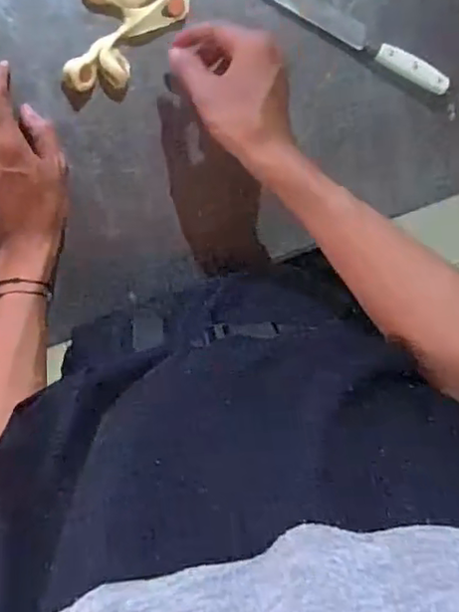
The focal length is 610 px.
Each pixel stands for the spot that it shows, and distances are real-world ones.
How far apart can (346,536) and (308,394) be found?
12.2 cm

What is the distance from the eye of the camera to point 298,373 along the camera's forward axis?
404 mm

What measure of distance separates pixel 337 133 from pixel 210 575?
1.408ft

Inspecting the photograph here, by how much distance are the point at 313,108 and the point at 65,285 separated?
0.946ft

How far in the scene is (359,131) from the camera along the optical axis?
588 mm

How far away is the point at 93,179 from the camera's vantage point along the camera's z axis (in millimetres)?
535

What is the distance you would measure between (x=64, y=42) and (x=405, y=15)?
0.329 meters

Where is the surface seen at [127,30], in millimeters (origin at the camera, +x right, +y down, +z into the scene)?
(-89, -246, 501)

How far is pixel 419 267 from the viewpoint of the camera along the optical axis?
1.390 feet

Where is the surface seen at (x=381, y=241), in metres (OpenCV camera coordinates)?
(0.102, -0.047, 0.428)

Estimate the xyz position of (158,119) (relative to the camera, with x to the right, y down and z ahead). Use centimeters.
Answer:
(-6.5, -17.4, 54.1)

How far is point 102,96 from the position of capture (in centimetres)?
51.5

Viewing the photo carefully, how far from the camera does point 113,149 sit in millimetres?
535

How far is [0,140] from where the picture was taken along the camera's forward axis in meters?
0.462

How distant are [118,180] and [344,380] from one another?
0.897 feet

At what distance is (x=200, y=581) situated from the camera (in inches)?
10.58

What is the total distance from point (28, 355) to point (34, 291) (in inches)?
2.01

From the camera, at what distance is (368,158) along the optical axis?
0.599m
